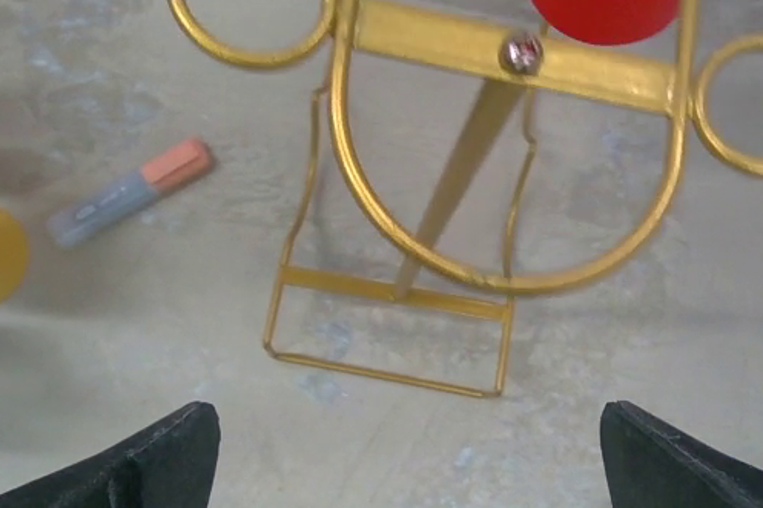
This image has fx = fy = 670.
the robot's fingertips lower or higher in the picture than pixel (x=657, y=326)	lower
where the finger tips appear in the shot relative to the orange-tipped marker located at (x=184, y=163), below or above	below
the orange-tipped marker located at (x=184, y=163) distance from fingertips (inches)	14.6
